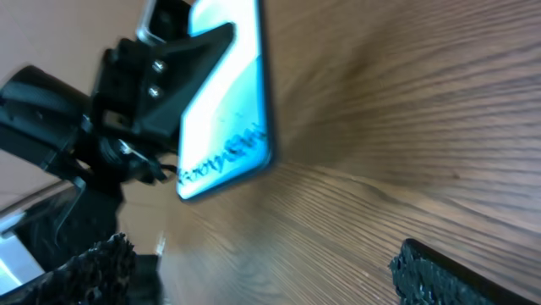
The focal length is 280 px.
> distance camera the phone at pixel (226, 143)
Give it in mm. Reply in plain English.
The depth of the phone at pixel (226, 143) is 130 millimetres.
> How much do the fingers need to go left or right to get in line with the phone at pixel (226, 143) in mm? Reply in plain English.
The TCP must translate sideways to align with the phone at pixel (226, 143), by 20 millimetres to the left.
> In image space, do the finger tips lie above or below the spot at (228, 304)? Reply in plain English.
The finger tips appear above the spot at (228, 304) in the photo.
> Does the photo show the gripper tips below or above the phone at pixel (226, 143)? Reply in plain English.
In the photo, the gripper tips are below the phone at pixel (226, 143).
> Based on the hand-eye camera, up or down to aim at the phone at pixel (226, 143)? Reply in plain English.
In the gripper's camera frame, the direction toward the phone at pixel (226, 143) is up.
